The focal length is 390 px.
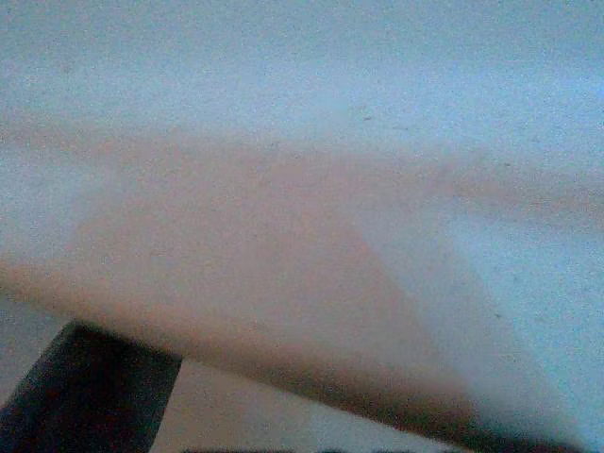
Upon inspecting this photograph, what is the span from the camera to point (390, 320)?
0.345ft

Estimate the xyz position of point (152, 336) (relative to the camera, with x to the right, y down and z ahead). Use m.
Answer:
(-0.029, 0.021, 0.073)

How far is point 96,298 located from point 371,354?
0.225 feet

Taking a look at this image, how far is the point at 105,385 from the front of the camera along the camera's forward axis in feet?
0.212

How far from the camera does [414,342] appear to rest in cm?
10.2

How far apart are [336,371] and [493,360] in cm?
4.8

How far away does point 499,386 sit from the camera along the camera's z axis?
0.222ft

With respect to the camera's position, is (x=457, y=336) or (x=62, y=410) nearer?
(x=62, y=410)

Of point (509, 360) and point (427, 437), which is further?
point (427, 437)

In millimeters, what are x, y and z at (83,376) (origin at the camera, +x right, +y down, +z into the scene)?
(-37, 25, 64)

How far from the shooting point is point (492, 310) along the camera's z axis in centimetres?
9.7

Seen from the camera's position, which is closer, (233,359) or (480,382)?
(480,382)

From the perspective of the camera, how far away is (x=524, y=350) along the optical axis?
0.073 meters

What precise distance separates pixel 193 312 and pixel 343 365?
47 mm

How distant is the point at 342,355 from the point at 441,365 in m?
0.026

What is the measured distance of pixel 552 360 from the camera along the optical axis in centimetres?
6.7

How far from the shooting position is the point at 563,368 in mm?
67

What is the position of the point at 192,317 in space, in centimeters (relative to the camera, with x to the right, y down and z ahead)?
(-3.3, 2.7, 11.5)

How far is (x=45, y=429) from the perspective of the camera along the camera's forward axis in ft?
0.194
